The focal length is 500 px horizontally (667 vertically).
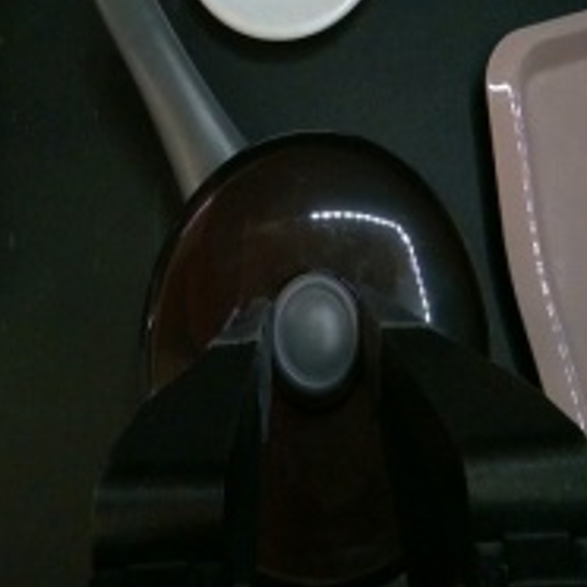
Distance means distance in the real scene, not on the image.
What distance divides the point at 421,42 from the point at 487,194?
0.205 feet

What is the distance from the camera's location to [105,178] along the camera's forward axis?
0.23 metres

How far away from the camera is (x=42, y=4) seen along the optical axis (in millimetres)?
247

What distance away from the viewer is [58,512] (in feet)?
0.69

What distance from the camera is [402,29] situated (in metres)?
0.23

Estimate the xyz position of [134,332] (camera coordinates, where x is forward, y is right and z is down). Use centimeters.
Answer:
(22.0, -7.1, 1.3)

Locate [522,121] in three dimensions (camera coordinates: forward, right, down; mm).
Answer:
(213, 100, -56)

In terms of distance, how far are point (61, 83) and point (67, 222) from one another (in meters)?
0.06

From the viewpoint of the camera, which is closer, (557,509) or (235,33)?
(557,509)

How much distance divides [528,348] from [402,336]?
12.3 cm

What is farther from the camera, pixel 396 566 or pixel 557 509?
pixel 396 566

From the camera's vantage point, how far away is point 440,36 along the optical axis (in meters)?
0.23

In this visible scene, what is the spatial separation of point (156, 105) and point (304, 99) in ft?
0.23

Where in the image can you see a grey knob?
(317, 332)

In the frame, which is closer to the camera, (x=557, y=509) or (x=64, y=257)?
(x=557, y=509)

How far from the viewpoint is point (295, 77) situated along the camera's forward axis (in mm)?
232

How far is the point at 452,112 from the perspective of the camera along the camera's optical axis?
0.22m

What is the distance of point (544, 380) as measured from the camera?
19.7cm
